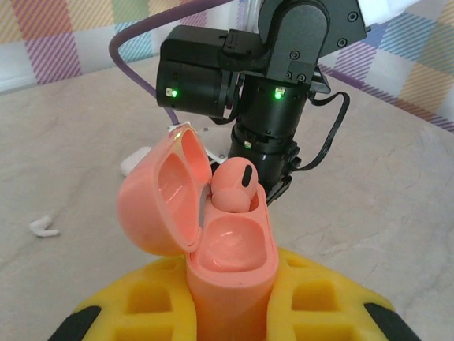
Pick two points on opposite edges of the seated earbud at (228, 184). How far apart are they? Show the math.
True size ≈ 1.5 cm
Edge pixels: (211, 184), (257, 184)
Size in the image = 257 − 211 = 46 px
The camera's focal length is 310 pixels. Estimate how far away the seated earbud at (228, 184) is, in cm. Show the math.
Depth = focal length × true size / size in the image = 310 × 1.5 / 46 = 10.1 cm
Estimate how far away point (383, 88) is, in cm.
75.2
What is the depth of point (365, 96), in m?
0.690
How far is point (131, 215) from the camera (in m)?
0.061
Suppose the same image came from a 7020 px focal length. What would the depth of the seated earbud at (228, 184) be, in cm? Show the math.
Depth = focal length × true size / size in the image = 7020 × 1.5 / 46 = 228.9 cm
